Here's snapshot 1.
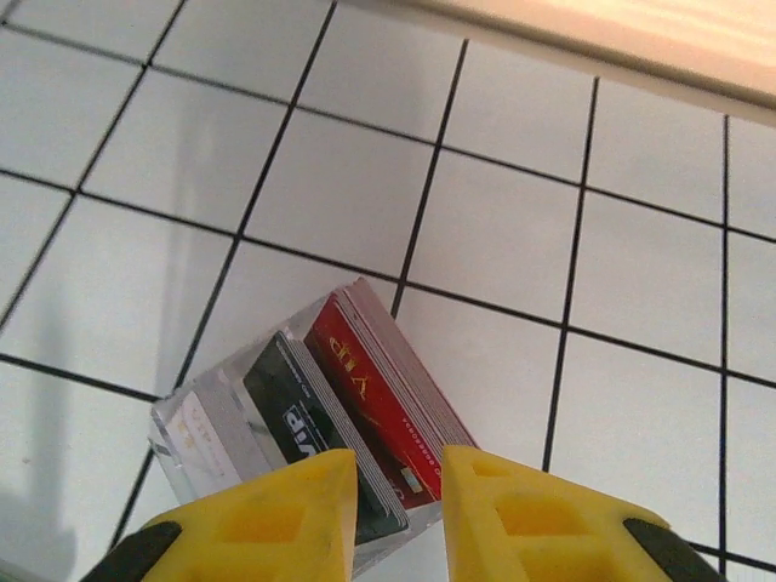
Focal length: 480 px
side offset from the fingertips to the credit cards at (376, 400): left by 0.7 centimeters
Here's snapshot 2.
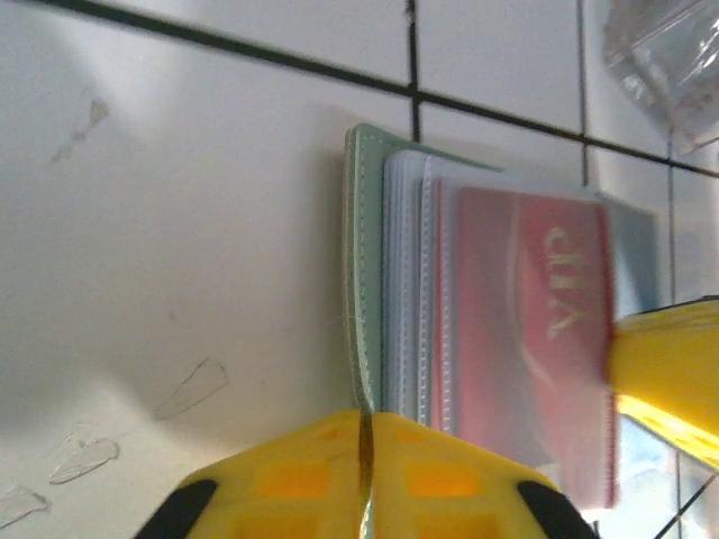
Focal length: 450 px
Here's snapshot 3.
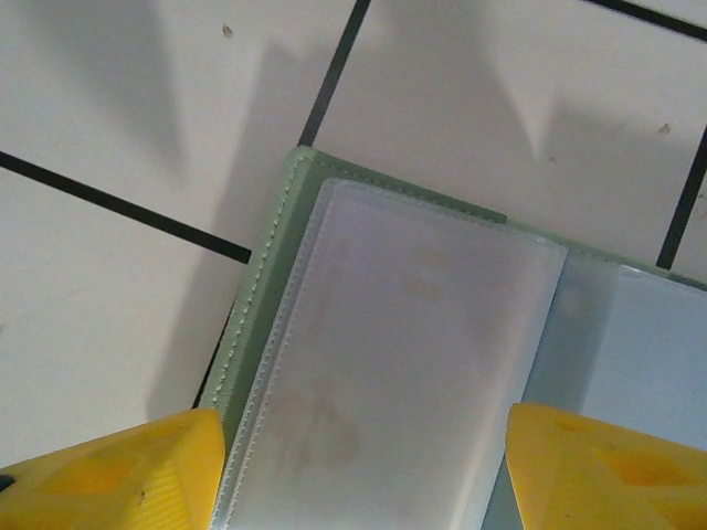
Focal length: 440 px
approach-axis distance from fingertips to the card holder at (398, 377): 2.1 centimeters
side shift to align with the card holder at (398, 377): right by 1.0 centimeters
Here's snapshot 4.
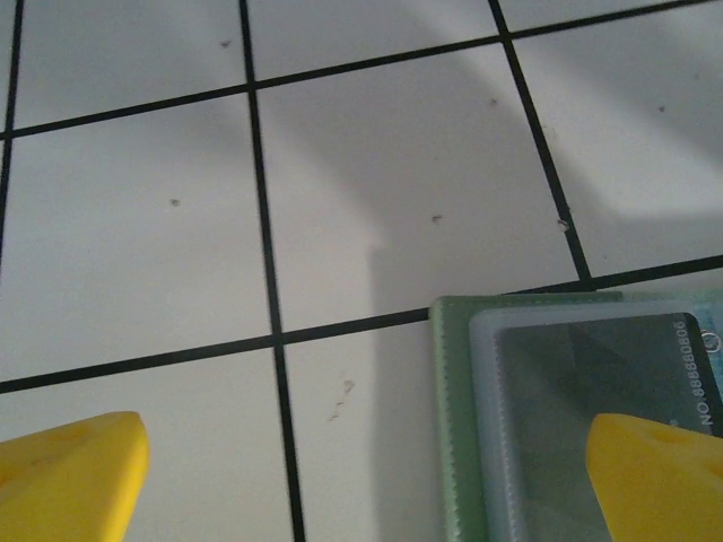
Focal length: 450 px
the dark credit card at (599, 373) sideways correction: right by 6.4 centimeters
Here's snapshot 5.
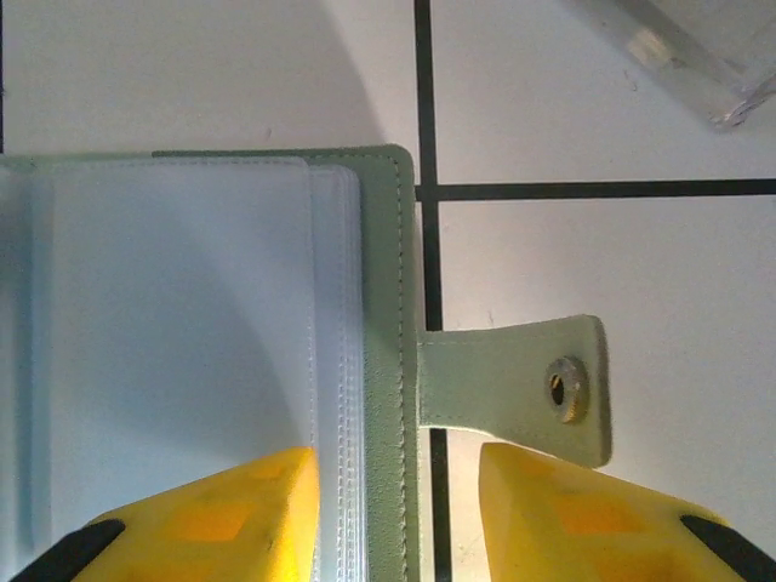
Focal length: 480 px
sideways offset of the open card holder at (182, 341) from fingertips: left by 4.7 centimeters
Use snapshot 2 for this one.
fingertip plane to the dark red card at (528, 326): 2.7 centimeters
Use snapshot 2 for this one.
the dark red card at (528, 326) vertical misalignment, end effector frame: up by 1.0 centimeters
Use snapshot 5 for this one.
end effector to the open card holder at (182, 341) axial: 2.1 centimeters
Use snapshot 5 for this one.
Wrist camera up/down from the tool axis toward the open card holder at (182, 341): up
